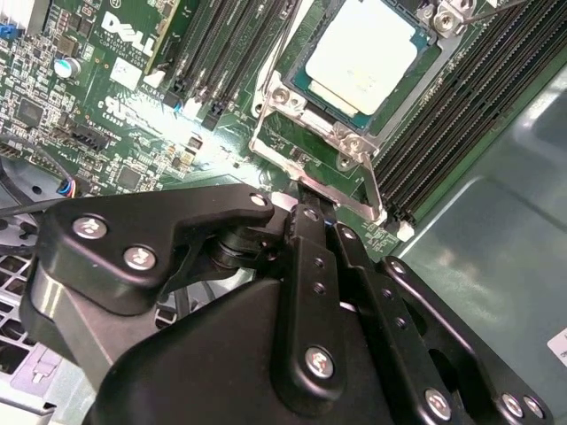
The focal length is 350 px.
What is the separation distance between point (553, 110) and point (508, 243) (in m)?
0.079

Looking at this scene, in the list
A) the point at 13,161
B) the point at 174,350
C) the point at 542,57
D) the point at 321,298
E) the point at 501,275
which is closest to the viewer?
the point at 174,350

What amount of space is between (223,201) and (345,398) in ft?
0.203

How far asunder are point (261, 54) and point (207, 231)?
11.4 centimetres

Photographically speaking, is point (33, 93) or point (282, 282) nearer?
point (282, 282)

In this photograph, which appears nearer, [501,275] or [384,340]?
[384,340]

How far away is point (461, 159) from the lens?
0.657 ft

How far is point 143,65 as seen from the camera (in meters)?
0.176

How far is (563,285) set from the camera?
13.1 cm

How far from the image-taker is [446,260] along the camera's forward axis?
189 millimetres

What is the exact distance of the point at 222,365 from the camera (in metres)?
0.060

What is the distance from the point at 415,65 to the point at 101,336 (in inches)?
6.97

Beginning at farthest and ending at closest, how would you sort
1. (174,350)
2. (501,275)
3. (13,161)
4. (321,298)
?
1. (13,161)
2. (501,275)
3. (321,298)
4. (174,350)

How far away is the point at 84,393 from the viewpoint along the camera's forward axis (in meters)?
0.167

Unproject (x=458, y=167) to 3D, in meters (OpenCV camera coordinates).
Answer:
(0.102, -0.025, 0.202)

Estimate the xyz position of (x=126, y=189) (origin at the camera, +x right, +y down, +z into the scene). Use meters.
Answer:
(-0.093, -0.013, 0.208)

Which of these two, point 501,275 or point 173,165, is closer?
point 501,275

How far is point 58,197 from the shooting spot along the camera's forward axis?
224mm

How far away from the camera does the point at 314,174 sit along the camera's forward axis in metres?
0.206

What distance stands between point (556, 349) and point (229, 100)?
0.574ft

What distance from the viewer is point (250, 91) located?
183mm

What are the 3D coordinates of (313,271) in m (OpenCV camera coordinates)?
(0.008, 0.015, 0.088)

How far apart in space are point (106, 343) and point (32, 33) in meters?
0.172
